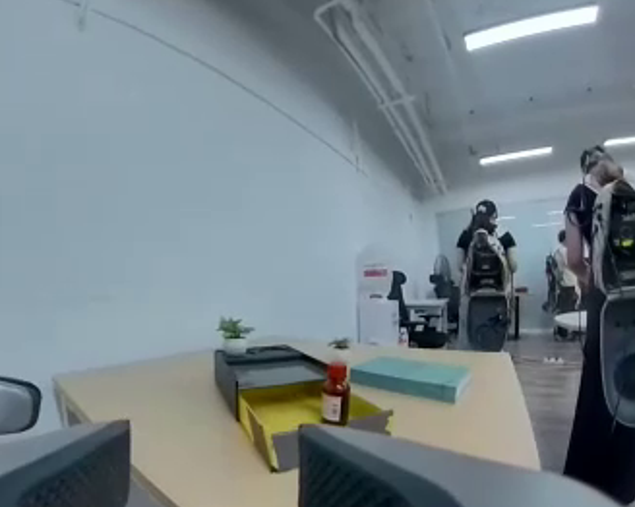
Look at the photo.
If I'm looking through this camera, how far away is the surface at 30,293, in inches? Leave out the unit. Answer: 21.3
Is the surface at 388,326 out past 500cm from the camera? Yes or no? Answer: no
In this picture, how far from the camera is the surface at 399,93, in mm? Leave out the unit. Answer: 2931
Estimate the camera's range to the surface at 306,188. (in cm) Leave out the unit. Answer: 209.4
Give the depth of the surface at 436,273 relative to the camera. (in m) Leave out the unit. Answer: 5.416
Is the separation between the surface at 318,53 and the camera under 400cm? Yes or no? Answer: yes
